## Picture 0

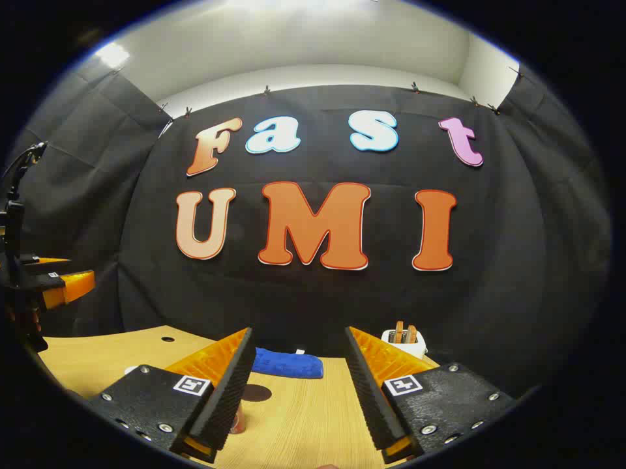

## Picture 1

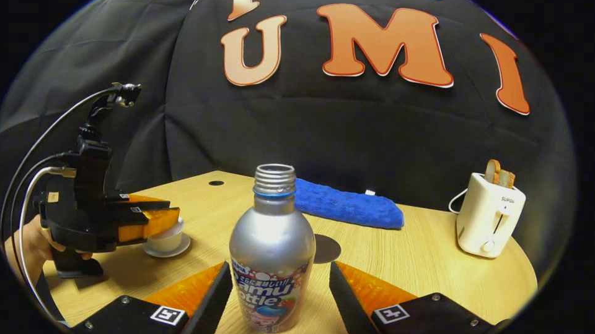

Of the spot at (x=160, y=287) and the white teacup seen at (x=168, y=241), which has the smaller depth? The spot at (x=160, y=287)
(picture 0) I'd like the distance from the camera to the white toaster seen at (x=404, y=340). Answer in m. 0.448 m
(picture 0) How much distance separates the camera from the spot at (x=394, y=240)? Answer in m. 0.610 m
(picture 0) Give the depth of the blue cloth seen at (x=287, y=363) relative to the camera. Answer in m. 0.514 m
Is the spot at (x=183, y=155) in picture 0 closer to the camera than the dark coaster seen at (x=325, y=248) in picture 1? No
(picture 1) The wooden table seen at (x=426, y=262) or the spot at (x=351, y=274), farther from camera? The wooden table seen at (x=426, y=262)
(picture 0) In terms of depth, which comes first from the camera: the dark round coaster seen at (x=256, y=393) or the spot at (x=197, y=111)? The dark round coaster seen at (x=256, y=393)
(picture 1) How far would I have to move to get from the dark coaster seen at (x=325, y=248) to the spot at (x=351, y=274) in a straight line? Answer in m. 0.219 m
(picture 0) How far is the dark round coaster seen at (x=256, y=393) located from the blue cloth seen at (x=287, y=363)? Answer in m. 0.163 m
